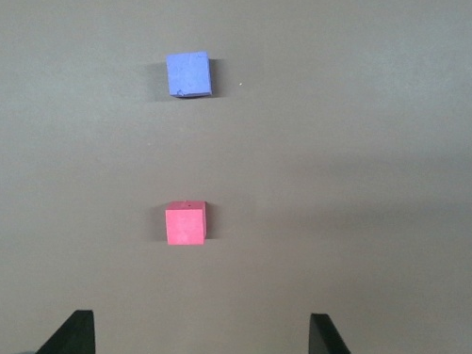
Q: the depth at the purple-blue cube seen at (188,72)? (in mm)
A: about 539 mm
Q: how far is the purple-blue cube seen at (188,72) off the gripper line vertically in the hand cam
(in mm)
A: 211 mm up
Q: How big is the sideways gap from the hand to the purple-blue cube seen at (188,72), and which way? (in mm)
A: 44 mm left
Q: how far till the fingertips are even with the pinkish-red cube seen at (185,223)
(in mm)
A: about 425 mm
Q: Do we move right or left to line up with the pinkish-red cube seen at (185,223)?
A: left
